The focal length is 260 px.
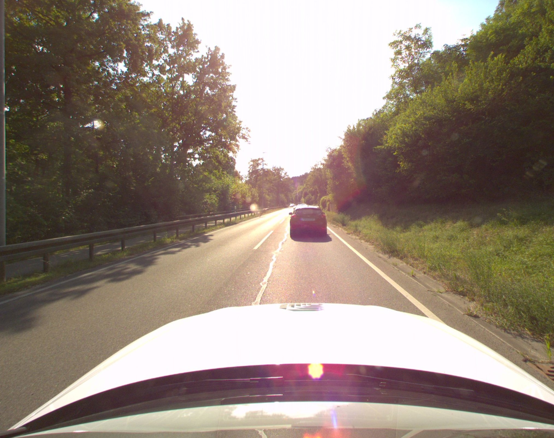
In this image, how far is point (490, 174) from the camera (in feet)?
36.7

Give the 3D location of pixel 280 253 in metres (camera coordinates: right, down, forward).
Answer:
(0.12, 1.05, 8.26)

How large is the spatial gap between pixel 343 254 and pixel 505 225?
4353 millimetres

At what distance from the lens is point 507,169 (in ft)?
32.7

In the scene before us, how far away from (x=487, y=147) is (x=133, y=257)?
12543mm

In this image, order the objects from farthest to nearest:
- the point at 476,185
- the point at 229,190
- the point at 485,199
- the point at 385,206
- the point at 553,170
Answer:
the point at 229,190, the point at 385,206, the point at 476,185, the point at 485,199, the point at 553,170

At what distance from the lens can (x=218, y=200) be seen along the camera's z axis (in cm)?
2930

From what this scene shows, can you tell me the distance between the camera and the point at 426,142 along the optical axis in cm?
1121

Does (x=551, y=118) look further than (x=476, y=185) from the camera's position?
No

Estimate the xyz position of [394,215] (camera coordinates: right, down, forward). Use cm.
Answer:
(665, -21, 1445)

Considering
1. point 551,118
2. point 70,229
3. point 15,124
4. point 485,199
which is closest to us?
point 15,124

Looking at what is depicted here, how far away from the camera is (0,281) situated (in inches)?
232

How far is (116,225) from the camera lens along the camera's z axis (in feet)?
46.3

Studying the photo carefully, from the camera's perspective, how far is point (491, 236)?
6467 millimetres

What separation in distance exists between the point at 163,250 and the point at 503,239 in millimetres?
9968

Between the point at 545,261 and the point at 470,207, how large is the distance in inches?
231

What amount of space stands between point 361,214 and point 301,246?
12.7 metres

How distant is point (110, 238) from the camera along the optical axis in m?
8.66

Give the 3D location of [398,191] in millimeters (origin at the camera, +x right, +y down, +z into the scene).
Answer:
(7792, -1776, 16316)

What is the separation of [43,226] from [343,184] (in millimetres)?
24265

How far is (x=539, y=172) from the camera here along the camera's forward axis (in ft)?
24.4

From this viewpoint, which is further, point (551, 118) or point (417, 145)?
point (417, 145)

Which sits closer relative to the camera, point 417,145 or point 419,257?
point 419,257
